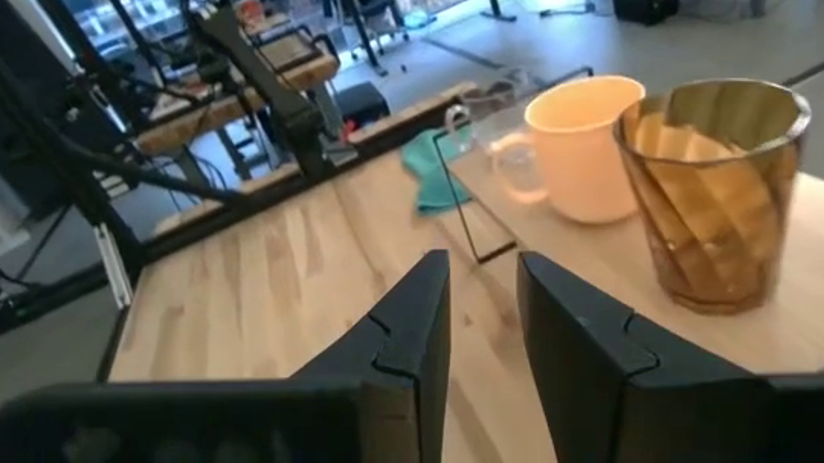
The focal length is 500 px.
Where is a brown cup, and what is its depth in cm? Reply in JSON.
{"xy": [713, 188], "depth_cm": 23.8}
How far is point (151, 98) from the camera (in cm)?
221.7
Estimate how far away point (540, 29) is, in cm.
424.3
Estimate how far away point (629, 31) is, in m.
3.60
